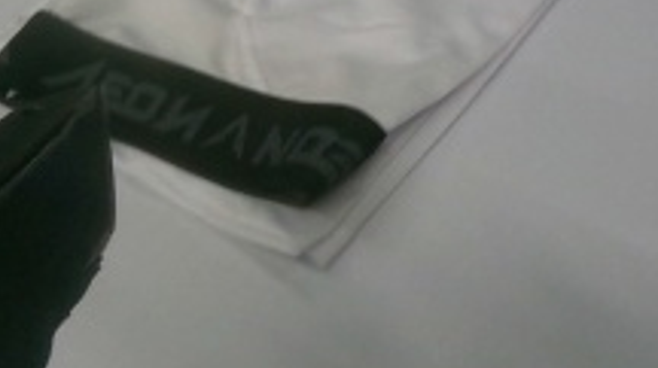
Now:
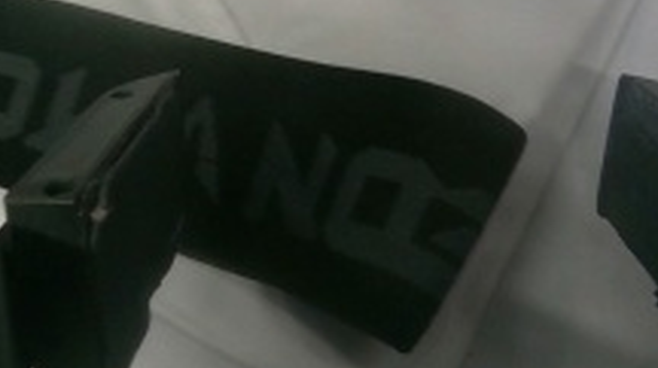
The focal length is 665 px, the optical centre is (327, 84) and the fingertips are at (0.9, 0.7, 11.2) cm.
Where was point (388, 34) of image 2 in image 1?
[336, 94]
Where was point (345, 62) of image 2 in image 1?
[313, 100]
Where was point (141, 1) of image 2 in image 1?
[223, 71]
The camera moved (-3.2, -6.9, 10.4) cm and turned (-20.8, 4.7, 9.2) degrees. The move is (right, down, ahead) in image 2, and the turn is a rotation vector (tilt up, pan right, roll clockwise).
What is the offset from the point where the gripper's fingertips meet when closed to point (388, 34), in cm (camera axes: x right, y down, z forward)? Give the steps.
Match in image 1: (336, 94)
Lens distortion: small
Without the rotation = (336, 94) rotated by (20.8, -4.7, -9.2) degrees = (261, -154)
Disparity in y = -154 − 34 = -188 px
Pixels from centre = -154 − 84 = -238 px
Depth = (focal length × move down − pixels from centre × move ahead) / disparity = (665 × (-6.9) − (-238) × 10.4) / (-188) = (-4588.5 − (-2475.2)) / (-188) = -2113.3 / (-188) = 11.2 cm
Right of the camera = (x − centre x) × depth / focal length = (388 − 327) × 11.2 / 665 = 1.0 cm
Down from the camera = (y − centre y) × depth / focal length = (34 − 84) × 11.2 / 665 = -0.8 cm
From the fingertips = (right, down, depth) − fingertips = (1.0, -0.8, 11.2) − (0.9, 0.7, 11.2) = (0.1, -1.5, 0.0) cm
Between the fingers? maybe
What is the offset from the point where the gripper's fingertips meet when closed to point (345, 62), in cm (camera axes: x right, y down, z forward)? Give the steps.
Match in image 1: (313, 100)
Lens distortion: small
Without the rotation = (313, 100) rotated by (20.8, -4.7, -9.2) degrees = (238, -143)
Disparity in y = -143 − 62 = -205 px
Pixels from centre = -143 − 84 = -227 px
Depth = (focal length × move down − pixels from centre × move ahead) / disparity = (665 × (-6.9) − (-227) × 10.4) / (-205) = (-4588.5 − (-2360.8)) / (-205) = -2227.7 / (-205) = 10.9 cm
Right of the camera = (x − centre x) × depth / focal length = (345 − 327) × 10.9 / 665 = 0.3 cm
Down from the camera = (y − centre y) × depth / focal length = (62 − 84) × 10.9 / 665 = -0.4 cm
From the fingertips = (right, down, depth) − fingertips = (0.3, -0.4, 10.9) − (0.9, 0.7, 11.2) = (-0.6, -1.1, -0.3) cm
Between the fingers? maybe
